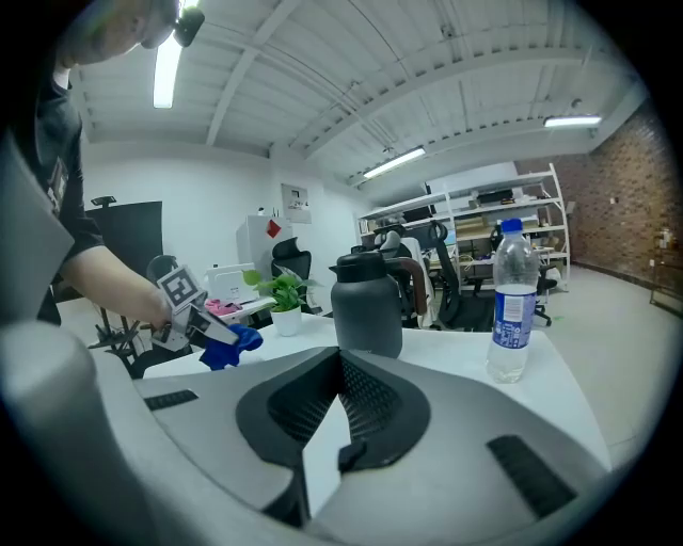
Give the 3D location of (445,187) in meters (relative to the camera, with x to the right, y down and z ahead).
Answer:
(1.815, -1.440, 2.330)

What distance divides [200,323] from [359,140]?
3.055 metres

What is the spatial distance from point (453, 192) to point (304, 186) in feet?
8.402

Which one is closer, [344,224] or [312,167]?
[312,167]

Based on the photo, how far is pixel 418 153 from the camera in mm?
2104

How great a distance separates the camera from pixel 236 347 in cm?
26.5

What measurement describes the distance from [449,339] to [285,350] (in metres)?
0.397

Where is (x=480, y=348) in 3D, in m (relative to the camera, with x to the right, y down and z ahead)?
(0.275, 0.155, 0.239)

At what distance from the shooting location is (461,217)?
2.261 metres

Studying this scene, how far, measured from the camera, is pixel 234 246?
70.63 inches

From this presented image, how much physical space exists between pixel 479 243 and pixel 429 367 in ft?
10.171

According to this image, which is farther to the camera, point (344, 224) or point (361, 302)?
point (344, 224)

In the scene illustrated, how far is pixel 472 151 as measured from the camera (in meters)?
2.211

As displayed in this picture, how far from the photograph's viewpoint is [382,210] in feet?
10.349

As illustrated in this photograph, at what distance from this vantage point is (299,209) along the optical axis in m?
2.375

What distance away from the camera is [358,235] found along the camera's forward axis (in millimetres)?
3376

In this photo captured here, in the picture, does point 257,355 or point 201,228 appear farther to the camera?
point 201,228

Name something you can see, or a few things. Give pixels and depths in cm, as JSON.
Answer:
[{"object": "cloth", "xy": [228, 350], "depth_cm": 25.5}]
